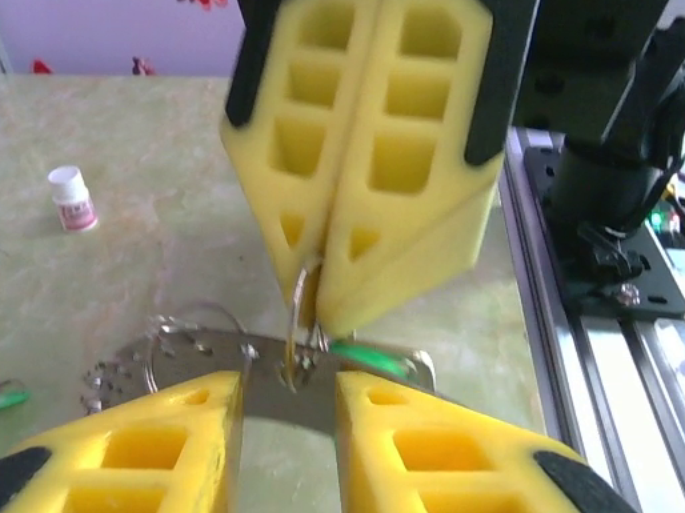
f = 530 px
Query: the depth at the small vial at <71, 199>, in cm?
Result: 42.2
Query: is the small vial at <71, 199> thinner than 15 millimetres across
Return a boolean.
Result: False
